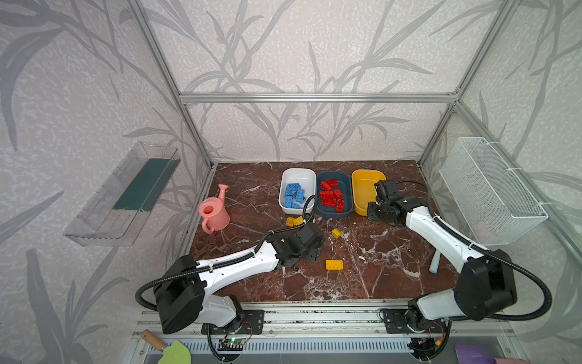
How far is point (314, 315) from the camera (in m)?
0.77
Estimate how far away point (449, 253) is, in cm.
48.8
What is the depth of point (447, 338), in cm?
71.2
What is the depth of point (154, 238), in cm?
83.8
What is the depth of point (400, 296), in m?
0.80
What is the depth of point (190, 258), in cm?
45.0
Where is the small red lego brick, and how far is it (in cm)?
(337, 193), 106.1 cm
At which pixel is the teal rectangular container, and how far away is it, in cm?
(345, 180), 109.1 cm
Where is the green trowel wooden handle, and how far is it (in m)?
(155, 341), 0.702 m
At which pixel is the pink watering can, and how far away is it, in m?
(216, 218), 0.891 m
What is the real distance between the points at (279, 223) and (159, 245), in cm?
47.3
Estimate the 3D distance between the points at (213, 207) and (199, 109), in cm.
45.8
